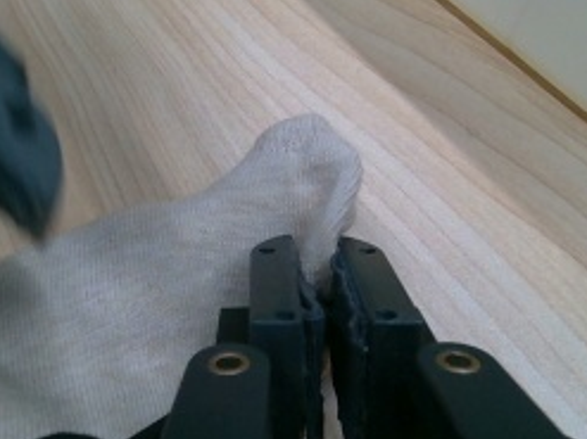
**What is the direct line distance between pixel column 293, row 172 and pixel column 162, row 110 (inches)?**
2.5

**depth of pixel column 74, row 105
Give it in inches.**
6.1

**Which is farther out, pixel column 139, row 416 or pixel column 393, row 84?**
pixel column 393, row 84

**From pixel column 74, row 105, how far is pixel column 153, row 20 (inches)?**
1.7

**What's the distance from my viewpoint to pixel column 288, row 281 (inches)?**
3.3

